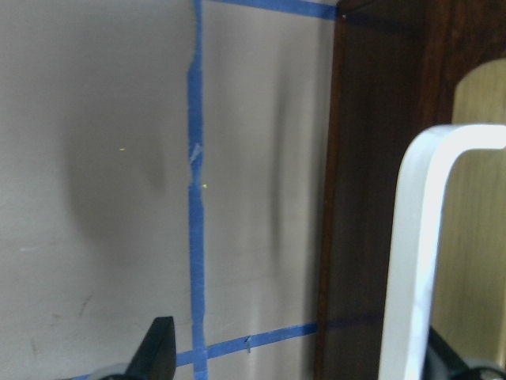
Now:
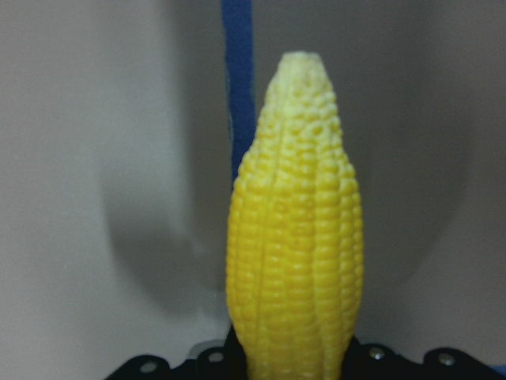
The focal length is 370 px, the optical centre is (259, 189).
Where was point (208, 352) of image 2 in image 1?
on the gripper
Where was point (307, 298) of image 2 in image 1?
out of view
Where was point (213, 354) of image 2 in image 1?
on the gripper
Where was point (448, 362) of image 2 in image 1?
on the gripper
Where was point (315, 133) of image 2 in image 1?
out of view
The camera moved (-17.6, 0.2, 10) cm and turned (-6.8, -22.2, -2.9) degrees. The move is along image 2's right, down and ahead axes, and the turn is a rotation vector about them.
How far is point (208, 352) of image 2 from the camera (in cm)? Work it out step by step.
Same point in image 1: it moves with the camera, so can't triangulate
Depth by eye ≈ 11.3 cm
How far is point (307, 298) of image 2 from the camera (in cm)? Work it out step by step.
Same point in image 1: out of view, so can't triangulate
Depth by eye ≈ 10.8 cm
